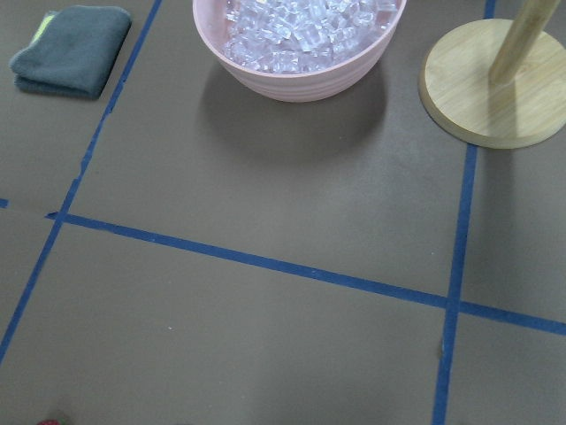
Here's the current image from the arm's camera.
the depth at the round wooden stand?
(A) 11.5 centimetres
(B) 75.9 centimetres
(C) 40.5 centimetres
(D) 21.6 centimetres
C
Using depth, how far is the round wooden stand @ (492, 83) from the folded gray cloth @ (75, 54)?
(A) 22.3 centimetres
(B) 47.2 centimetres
B
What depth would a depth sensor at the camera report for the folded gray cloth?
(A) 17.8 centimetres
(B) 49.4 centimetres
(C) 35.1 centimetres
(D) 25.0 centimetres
B
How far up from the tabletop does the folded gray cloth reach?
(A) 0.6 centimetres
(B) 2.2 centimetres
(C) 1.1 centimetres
B
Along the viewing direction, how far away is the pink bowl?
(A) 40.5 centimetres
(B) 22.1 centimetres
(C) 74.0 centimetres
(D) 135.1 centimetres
A
